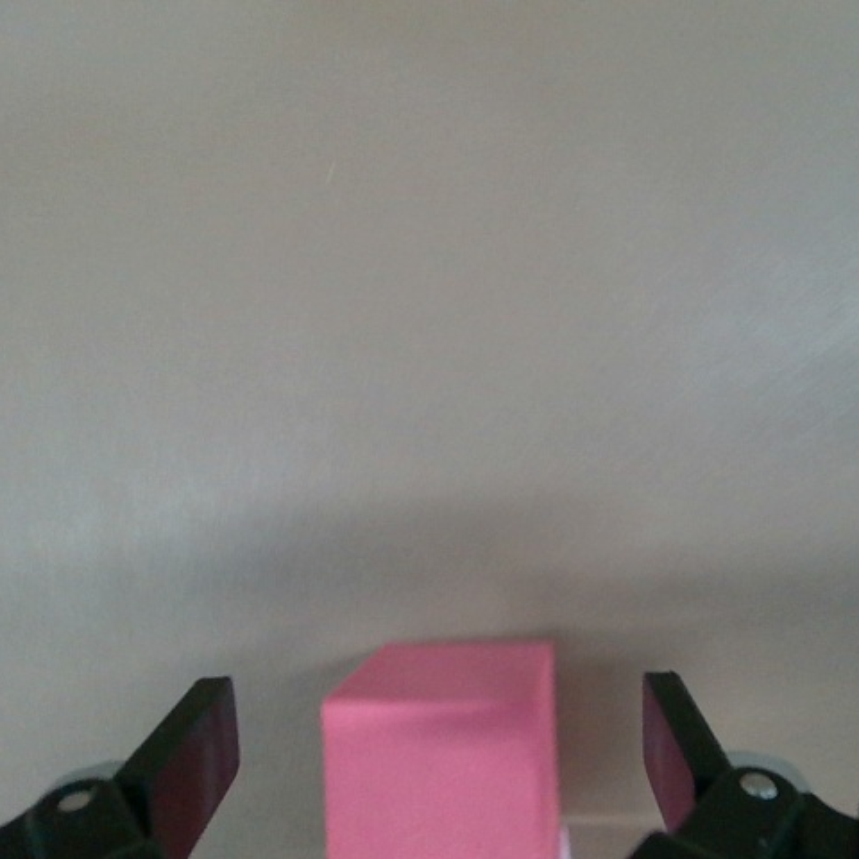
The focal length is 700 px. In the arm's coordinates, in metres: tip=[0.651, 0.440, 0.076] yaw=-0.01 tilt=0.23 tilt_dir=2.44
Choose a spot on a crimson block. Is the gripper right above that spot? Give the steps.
Crimson block: at (442, 748)
Going straight down, the gripper lands at: (493, 613)
Offset right in the image ≈ -0.003 m
Offset up in the image ≈ -0.021 m
Image right, in the arm's axes = (cos(yaw), sin(yaw)) = (cos(-0.01), sin(-0.01)) = (1.000, -0.010)
Image up, in the arm's axes = (-sin(yaw), cos(yaw)) = (0.010, 1.000)
Move = offset right × image right + offset up × image up = -0.003 × (1.000, -0.010) + (-0.021) × (0.010, 1.000) = (-0.003, -0.021) m
Goal = tip + move = (0.651, 0.440) + (-0.003, -0.021) = (0.648, 0.419) m
Distance to move = √((-0.003)² + (-0.021)²) = 0.021 m
Lined up (within 0.02 m)? 0.021 ≥ 0.02, so no
